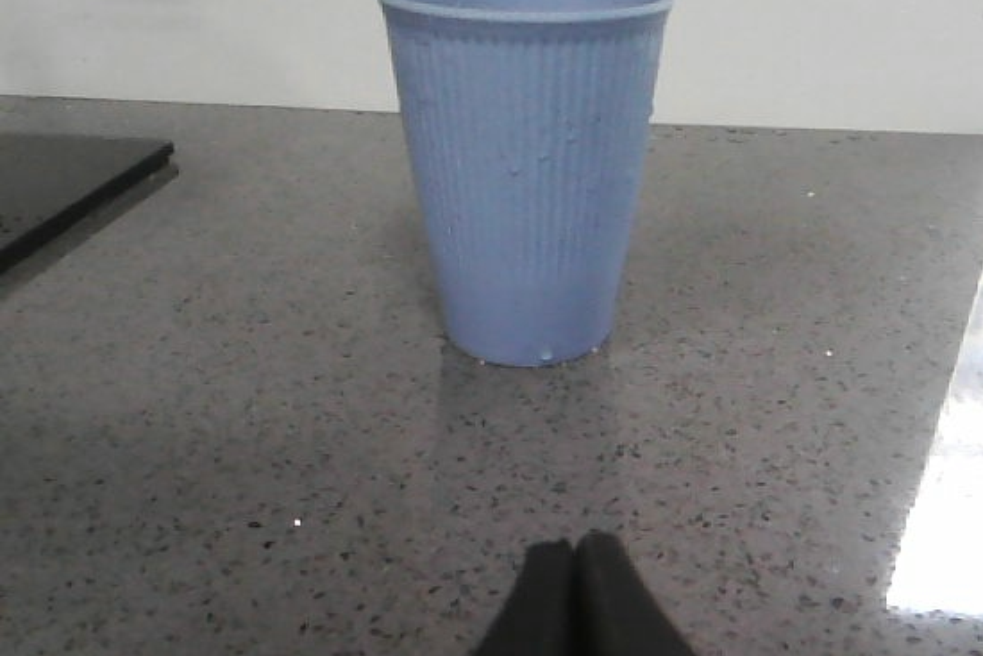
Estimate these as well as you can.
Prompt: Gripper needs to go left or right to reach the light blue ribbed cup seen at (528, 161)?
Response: The answer is left.

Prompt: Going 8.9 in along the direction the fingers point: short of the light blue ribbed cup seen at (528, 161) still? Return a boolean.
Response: False

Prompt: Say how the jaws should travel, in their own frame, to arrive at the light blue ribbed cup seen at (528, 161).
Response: Move the gripper 0.5 in left, 1.6 in up and 5.5 in forward.

